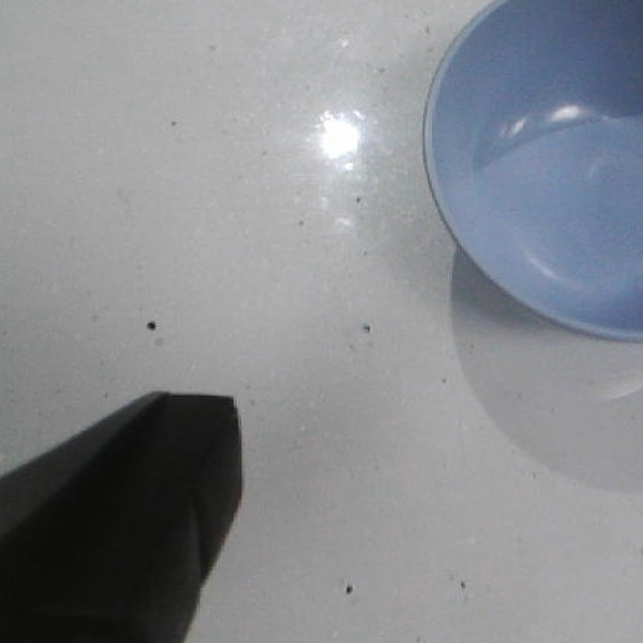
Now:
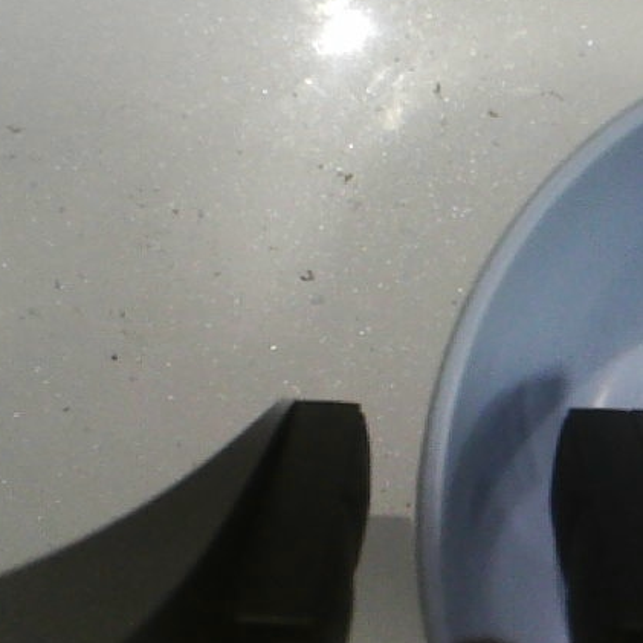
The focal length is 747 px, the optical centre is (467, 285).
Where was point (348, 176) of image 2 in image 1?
[381, 71]
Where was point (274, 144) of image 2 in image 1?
[343, 57]
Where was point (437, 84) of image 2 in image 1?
[426, 28]
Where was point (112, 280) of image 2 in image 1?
[262, 119]
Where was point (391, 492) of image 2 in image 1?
[406, 216]
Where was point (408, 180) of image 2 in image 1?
[412, 73]
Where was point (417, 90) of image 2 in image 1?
[416, 31]
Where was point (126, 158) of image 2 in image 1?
[267, 63]
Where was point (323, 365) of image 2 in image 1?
[370, 158]
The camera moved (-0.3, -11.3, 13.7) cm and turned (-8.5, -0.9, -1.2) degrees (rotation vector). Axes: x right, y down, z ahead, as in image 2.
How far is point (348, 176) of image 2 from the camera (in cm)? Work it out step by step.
Same point in image 1: (381, 71)
Lens distortion: small
With the camera's turn undone = (381, 71) rotated by (8.5, 0.9, 1.2) degrees = (394, -56)
Parallax in y = -56 - 176 = -232 px
Pixels from centre = -56 - 285 = -341 px
Depth = (focal length * move down - pixels from centre * move ahead) / parallax = (747 * (-11.3) - (-341) * 13.7) / (-232) = (-8441.1 - (-4671.7)) / (-232) = -3769.4 / (-232) = 16.2 cm
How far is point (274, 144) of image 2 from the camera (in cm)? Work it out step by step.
Same point in image 1: (343, 57)
Lens distortion: small
With the camera's turn undone = (343, 57) rotated by (8.5, 0.9, 1.2) degrees = (354, -73)
Parallax in y = -73 - 144 = -217 px
Pixels from centre = -73 - 285 = -358 px
Depth = (focal length * move down - pixels from centre * move ahead) / parallax = (747 * (-11.3) - (-358) * 13.7) / (-217) = (-8441.1 - (-4904.6)) / (-217) = -3536.5 / (-217) = 16.3 cm
